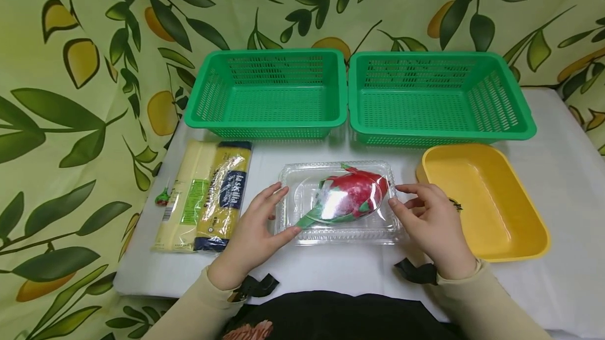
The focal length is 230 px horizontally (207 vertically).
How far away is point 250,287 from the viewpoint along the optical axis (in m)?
0.39

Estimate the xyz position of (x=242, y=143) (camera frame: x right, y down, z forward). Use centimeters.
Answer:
(-14.5, -7.1, 55.3)

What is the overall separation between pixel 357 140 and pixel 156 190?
1.615ft

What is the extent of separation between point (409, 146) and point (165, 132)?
0.61m

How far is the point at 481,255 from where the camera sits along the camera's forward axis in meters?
0.43

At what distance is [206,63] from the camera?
566 millimetres

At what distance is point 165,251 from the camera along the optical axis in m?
0.45

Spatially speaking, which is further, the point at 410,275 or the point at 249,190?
the point at 249,190

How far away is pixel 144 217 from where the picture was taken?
505 mm

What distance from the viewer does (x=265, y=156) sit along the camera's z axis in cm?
56.3

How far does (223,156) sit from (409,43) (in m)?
0.53

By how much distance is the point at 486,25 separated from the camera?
48.1cm

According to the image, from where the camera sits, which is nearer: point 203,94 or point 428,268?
point 428,268

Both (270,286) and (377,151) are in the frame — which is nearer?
(270,286)

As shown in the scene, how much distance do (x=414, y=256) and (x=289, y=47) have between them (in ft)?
1.98

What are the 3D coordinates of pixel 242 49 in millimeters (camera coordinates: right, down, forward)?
(-153, -345, 587)

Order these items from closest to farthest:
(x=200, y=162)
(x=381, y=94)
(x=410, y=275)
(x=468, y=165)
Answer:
(x=410, y=275) < (x=468, y=165) < (x=200, y=162) < (x=381, y=94)

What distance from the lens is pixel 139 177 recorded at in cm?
44.7

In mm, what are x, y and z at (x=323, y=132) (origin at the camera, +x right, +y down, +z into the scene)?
(52, -100, 551)

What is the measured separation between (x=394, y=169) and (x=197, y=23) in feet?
1.97

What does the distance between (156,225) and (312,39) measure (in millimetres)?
593

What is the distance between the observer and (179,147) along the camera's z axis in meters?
0.59

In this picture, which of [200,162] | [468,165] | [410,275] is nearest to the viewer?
[410,275]
